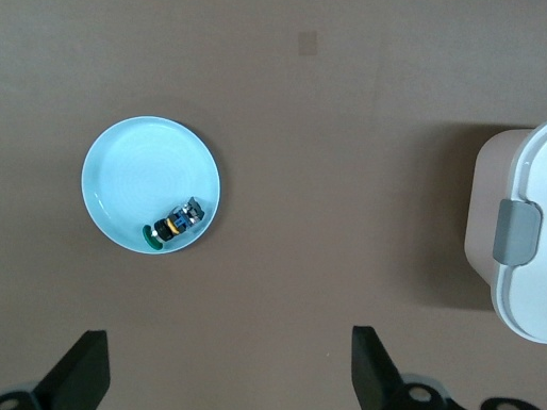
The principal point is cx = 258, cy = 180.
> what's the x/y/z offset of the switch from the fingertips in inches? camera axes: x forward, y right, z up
[14.3, -3.7, 0.2]
